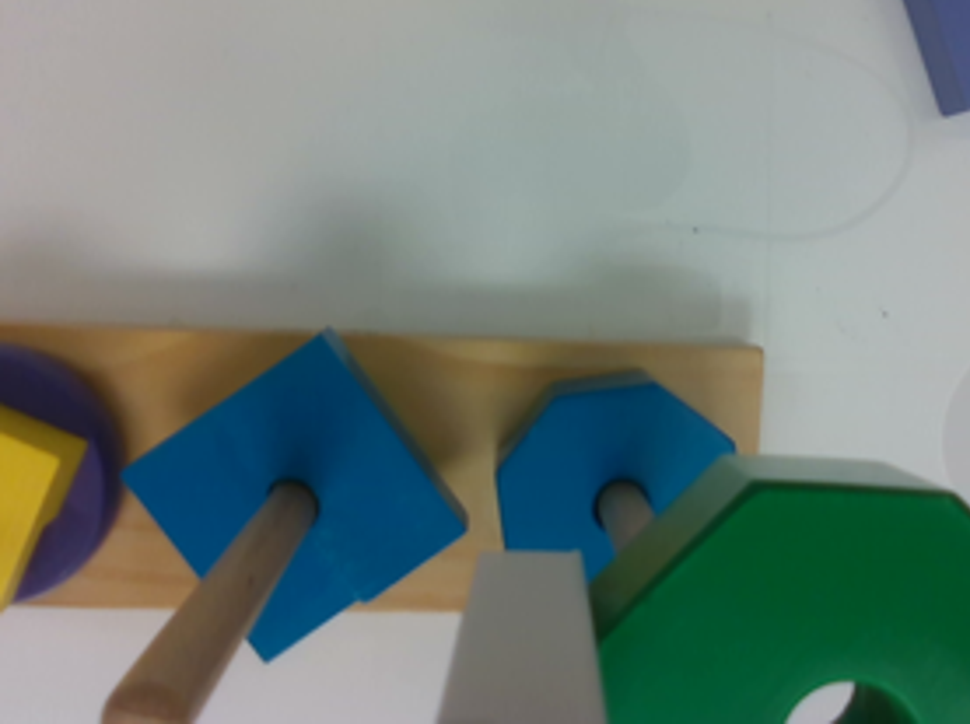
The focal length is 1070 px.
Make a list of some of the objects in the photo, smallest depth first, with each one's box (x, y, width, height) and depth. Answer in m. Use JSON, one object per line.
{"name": "yellow block", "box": [0, 406, 88, 203], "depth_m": 0.289}
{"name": "blue block", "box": [126, 332, 340, 329], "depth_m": 0.293}
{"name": "blue block", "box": [497, 378, 238, 203], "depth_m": 0.305}
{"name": "purple round block", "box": [0, 346, 123, 256], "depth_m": 0.309}

